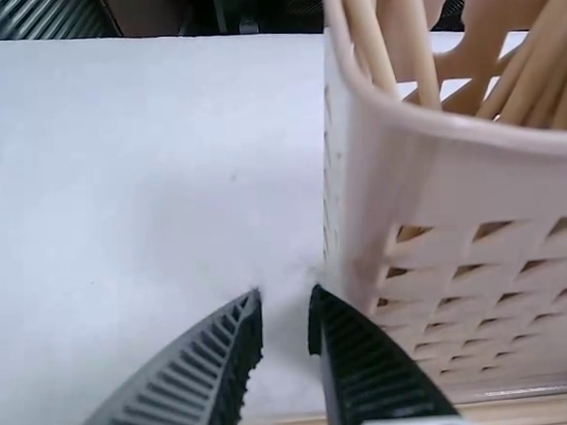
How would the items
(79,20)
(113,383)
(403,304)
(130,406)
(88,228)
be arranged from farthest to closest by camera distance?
(79,20)
(88,228)
(113,383)
(403,304)
(130,406)

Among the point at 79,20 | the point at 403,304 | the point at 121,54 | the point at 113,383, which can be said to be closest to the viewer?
the point at 403,304

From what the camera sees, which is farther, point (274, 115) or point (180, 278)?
point (274, 115)

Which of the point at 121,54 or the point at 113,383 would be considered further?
the point at 121,54

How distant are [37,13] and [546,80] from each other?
2.757ft

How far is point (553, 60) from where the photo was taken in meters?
0.111

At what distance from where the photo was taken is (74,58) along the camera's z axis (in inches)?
15.00

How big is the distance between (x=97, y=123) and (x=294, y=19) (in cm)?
38.4

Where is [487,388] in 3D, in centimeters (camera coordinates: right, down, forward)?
(8.8, 7.6, 18.8)

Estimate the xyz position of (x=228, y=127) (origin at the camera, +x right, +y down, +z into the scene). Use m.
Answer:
(-0.040, -0.062, 0.316)

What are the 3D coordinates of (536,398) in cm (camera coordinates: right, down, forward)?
(10.9, 8.0, 18.6)

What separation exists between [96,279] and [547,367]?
22.2 centimetres

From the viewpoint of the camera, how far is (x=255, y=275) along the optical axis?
0.779ft

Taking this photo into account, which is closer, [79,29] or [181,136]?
[181,136]

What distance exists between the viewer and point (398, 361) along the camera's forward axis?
0.095 metres

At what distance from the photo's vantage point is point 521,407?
0.605 feet

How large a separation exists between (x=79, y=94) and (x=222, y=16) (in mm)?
1613

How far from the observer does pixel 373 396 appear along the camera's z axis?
0.084 meters

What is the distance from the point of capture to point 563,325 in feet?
0.463

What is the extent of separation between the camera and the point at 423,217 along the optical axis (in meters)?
0.089

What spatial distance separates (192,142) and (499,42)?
219 millimetres

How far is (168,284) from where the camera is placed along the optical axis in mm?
236

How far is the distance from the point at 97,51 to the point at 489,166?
1.288 ft
